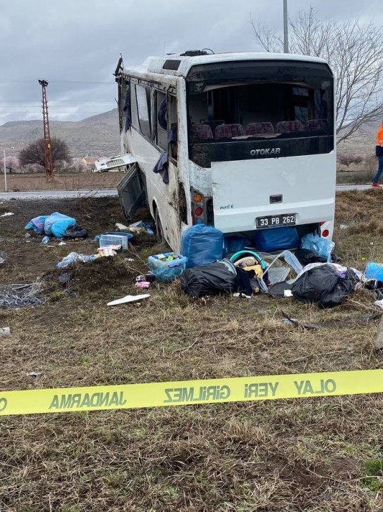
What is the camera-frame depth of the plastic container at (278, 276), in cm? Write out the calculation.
Edge pixels: (267, 271), (290, 271)
Real size parallel to the image plane ≈ 32.2 cm
Apparent size = 290 − 267 = 23 px
Focal length ≈ 530 px
Distance = focal length × real size / apparent size = 530 × 32.2 / 23 = 742.0 cm
